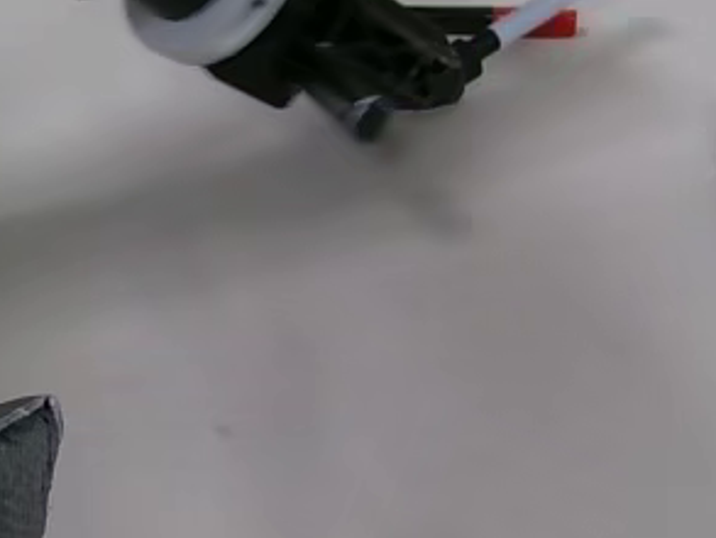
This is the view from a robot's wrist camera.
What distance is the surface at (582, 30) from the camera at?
About 39.7 cm.

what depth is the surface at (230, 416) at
Around 23.3 cm.

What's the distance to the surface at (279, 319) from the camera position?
Close to 26.2 cm.

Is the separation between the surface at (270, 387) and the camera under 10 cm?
No.

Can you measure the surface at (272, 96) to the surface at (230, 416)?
Around 10.3 cm.

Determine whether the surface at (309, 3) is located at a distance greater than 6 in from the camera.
Yes.

